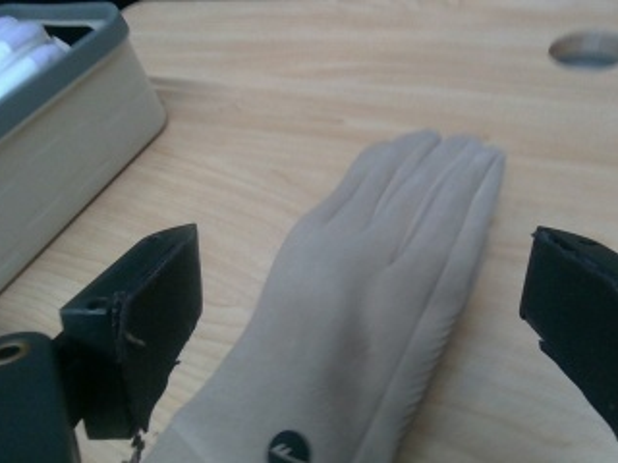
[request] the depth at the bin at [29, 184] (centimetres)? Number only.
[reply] 26.2
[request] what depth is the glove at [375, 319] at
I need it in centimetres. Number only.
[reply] 17.3
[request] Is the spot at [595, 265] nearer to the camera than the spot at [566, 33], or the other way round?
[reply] spot at [595, 265]
